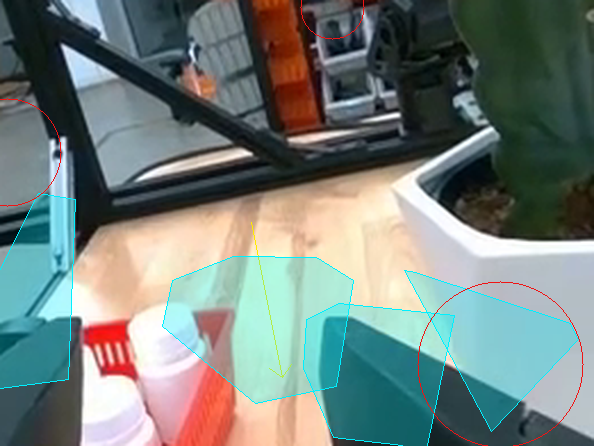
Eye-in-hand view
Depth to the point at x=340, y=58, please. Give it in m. 2.51 m
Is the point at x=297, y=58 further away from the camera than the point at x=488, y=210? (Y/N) Y
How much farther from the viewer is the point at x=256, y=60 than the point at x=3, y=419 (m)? 2.49 m
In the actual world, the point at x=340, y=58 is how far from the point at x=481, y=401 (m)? 2.50 m
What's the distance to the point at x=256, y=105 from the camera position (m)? 2.62 m
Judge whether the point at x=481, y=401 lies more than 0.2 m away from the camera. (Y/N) N
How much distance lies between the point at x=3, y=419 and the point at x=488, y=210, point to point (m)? 0.26 m
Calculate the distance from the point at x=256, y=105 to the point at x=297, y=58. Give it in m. 0.22 m
